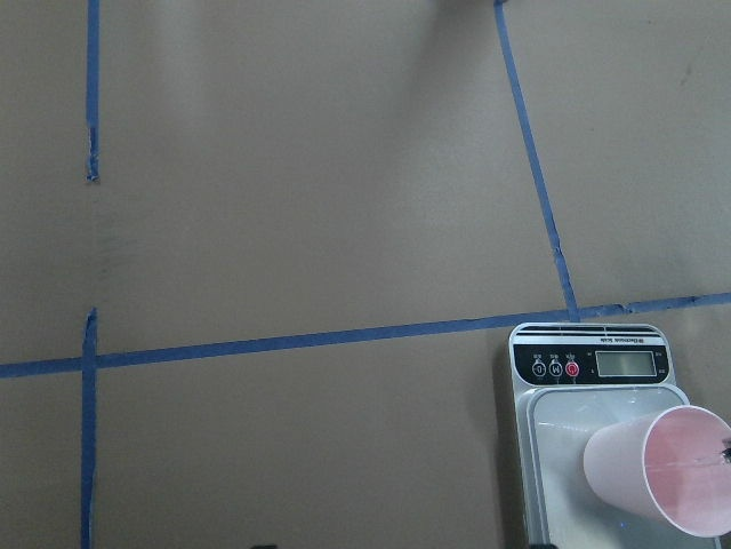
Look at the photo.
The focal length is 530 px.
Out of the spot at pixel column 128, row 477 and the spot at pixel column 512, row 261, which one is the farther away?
the spot at pixel column 512, row 261

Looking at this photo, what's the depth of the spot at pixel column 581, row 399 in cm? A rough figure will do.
42 centimetres

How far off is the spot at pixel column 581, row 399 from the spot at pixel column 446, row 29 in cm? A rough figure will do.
38 centimetres

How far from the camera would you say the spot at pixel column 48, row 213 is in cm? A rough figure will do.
42 centimetres

